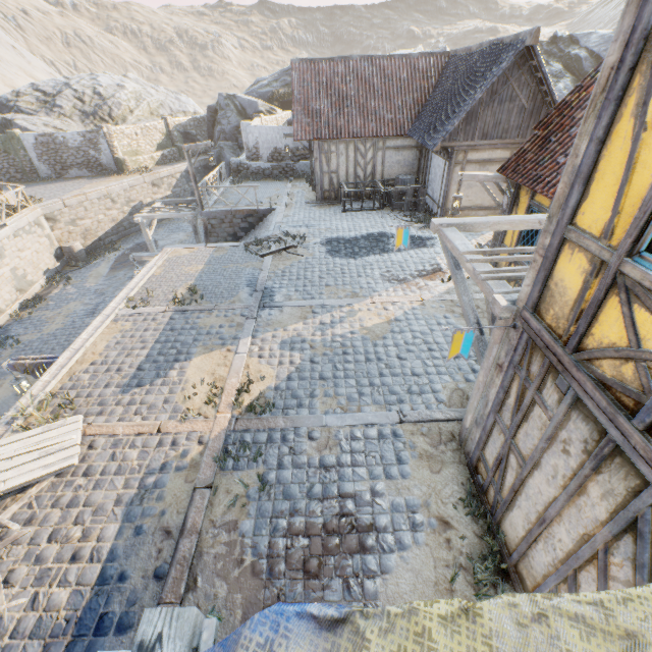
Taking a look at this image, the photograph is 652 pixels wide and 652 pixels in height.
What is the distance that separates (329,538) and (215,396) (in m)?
3.49

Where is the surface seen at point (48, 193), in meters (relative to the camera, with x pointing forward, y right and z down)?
(21.38, -18.20, -8.72)

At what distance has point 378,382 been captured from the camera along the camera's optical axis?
6.89m

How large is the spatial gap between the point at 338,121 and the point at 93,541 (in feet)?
56.6

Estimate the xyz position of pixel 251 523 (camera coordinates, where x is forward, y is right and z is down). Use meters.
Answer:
(4.78, -1.10, 2.89)

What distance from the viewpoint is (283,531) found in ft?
15.3

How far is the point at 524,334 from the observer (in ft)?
11.9

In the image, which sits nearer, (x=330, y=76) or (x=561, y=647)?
(x=561, y=647)

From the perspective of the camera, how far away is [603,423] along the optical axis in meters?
2.59

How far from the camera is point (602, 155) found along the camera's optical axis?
2.51 metres

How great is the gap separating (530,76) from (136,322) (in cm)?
1484

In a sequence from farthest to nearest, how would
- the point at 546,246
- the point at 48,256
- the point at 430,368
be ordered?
the point at 48,256 → the point at 430,368 → the point at 546,246

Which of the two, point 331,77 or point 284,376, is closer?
point 284,376

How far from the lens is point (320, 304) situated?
939cm

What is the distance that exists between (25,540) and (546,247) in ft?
25.4

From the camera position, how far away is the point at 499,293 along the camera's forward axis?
4.09m

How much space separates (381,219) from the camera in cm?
1484

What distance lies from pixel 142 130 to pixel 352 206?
21.8 m

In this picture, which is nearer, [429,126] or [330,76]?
[429,126]

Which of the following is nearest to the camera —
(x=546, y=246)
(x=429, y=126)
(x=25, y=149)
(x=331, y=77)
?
(x=546, y=246)

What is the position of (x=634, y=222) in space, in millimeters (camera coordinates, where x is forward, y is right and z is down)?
(2242, 2120, -711)

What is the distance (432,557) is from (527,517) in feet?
4.56

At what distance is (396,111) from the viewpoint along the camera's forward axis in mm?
15508
